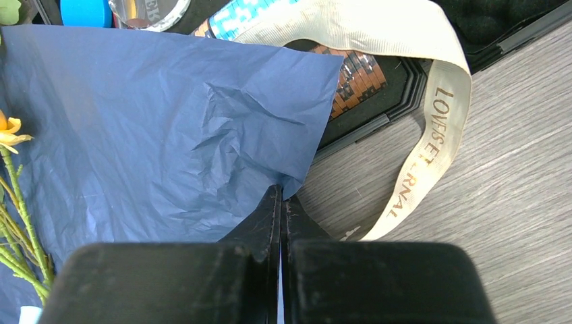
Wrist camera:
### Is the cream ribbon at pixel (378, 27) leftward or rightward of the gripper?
right

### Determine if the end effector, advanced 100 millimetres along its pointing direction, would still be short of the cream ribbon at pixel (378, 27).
No.

